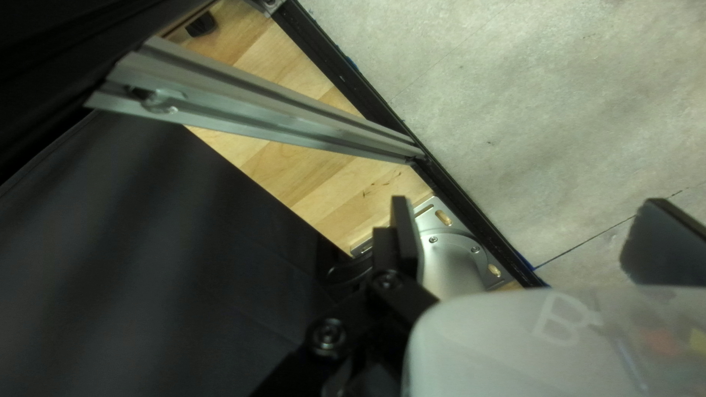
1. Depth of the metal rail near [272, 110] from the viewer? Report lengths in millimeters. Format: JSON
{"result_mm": 167}
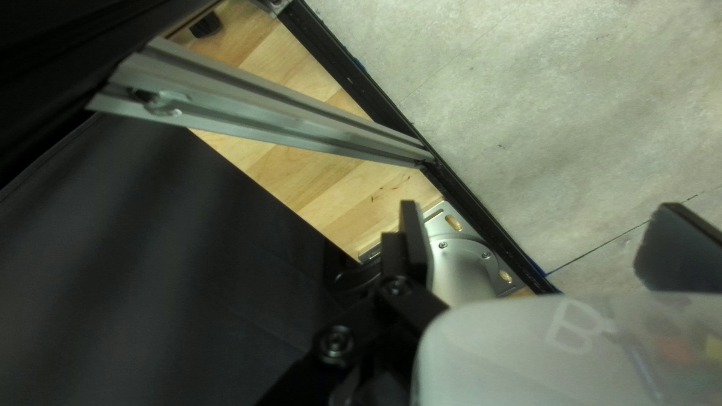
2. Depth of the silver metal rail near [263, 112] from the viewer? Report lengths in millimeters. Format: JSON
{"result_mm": 162}
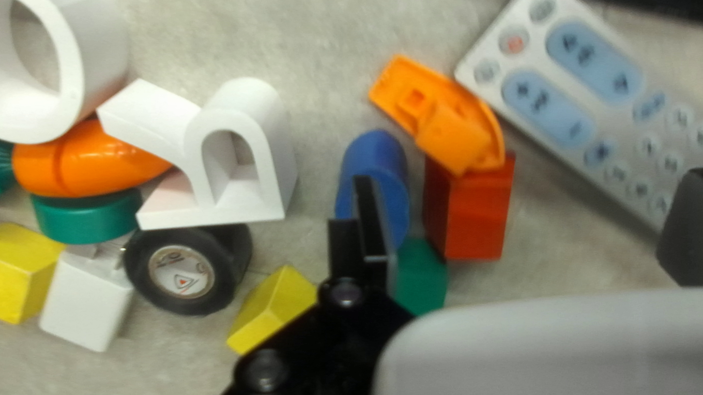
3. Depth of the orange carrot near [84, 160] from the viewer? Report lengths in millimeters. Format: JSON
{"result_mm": 213}
